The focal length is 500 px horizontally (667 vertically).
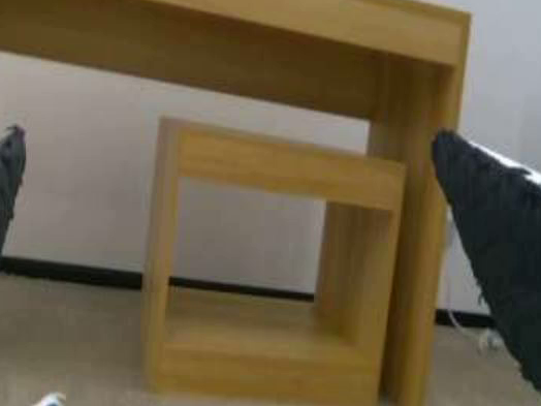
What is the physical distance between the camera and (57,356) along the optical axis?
116.4 cm

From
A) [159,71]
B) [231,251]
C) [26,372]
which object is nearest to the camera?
[26,372]

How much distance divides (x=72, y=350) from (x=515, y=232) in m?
1.266

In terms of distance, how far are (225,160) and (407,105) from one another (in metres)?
0.551

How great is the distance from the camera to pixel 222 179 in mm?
1137

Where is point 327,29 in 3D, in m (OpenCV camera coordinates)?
(0.125, -0.298, 1.148)

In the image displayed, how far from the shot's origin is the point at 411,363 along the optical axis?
1.304m

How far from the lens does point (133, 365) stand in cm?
122.4

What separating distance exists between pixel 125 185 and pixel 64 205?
20.9cm

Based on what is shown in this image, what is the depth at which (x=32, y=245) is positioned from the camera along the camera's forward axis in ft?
5.109

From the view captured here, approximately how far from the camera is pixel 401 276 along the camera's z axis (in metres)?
1.370

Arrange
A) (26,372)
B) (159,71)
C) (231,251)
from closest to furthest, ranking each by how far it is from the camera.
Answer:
(26,372) → (159,71) → (231,251)

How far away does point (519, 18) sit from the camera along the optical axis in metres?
2.022

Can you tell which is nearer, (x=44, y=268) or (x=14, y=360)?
(x=14, y=360)

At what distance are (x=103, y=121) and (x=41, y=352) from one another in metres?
0.650

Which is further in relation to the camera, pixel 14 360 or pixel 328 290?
pixel 328 290

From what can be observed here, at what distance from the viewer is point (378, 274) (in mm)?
1312

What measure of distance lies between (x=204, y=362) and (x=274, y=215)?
707 millimetres

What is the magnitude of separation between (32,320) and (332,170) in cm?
85.9

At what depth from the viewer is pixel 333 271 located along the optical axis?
1.524 meters

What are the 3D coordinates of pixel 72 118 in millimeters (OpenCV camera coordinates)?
(-662, -210, 1567)

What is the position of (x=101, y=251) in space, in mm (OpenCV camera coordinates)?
(-577, 125, 1634)

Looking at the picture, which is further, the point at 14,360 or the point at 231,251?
the point at 231,251
